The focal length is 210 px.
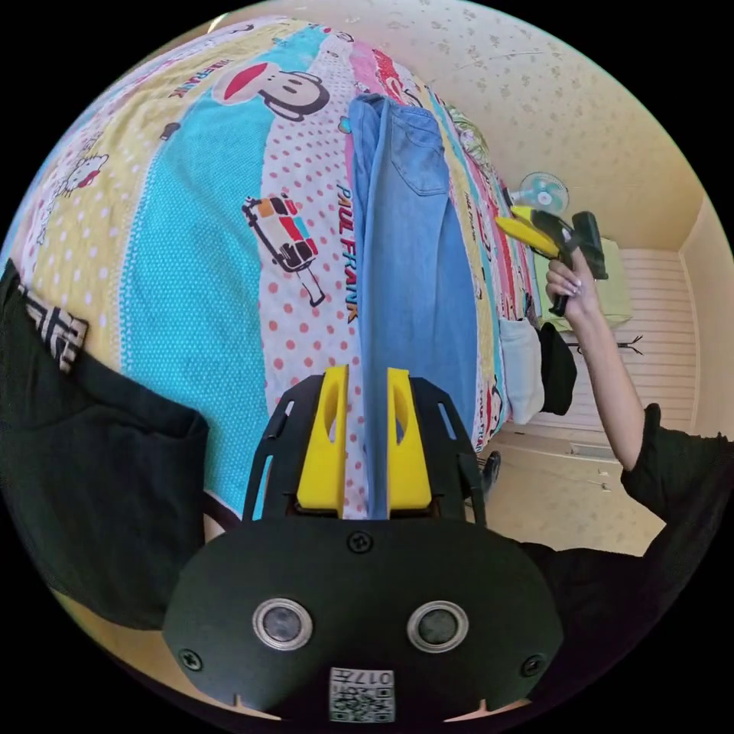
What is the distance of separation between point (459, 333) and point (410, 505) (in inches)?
13.74

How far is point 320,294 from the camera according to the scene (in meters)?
0.193

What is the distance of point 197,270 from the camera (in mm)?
111

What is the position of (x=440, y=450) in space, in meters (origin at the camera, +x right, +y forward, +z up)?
(0.026, 0.077, -0.029)

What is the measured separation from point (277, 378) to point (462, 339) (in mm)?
317

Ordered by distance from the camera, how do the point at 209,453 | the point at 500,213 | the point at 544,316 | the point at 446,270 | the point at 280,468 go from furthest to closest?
the point at 544,316, the point at 500,213, the point at 446,270, the point at 209,453, the point at 280,468

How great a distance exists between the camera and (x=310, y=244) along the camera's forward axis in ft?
0.596

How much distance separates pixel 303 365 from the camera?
0.185 meters

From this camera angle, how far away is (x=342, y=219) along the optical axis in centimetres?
20.8

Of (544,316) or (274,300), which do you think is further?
(544,316)

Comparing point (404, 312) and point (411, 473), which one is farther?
point (404, 312)

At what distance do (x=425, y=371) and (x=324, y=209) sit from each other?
0.242 m

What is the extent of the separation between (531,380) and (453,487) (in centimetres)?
72.6

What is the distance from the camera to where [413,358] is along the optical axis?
0.927ft

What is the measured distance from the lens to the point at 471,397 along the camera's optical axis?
0.382 meters

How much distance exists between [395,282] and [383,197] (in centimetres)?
13.5

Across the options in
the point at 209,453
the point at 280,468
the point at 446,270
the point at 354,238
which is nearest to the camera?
the point at 280,468

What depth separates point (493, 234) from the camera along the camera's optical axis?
626 millimetres

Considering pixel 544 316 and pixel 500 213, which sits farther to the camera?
pixel 544 316

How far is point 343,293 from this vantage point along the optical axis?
21.3cm

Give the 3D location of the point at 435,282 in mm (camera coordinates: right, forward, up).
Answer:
(101, 315, 146)

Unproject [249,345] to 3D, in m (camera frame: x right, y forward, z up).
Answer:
(-0.093, 0.148, 0.023)

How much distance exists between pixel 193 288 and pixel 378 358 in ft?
0.632
